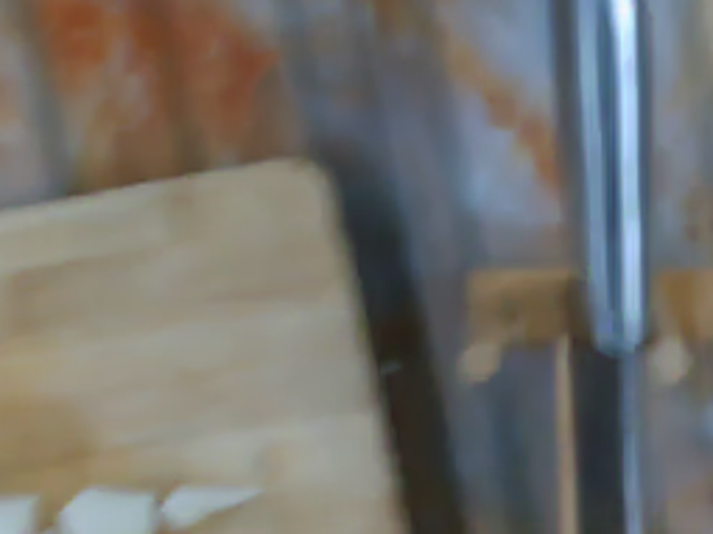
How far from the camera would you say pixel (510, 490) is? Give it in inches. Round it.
~16 in
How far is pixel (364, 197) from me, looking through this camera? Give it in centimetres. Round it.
~40 cm
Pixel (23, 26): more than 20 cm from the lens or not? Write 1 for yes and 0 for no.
1
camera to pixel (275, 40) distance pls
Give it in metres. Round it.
~0.40 m
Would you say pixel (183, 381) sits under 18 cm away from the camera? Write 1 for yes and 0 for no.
0
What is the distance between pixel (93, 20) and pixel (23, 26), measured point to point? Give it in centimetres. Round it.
~2 cm
